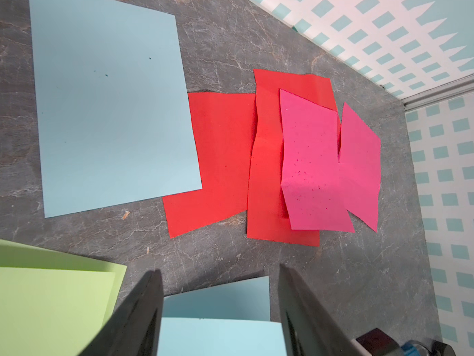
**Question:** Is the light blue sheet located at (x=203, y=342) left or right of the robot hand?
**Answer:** Left

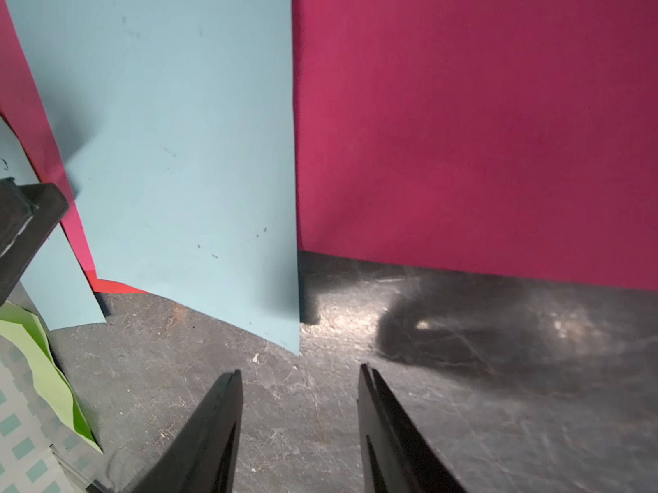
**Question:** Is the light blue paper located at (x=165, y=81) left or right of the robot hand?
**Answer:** Left

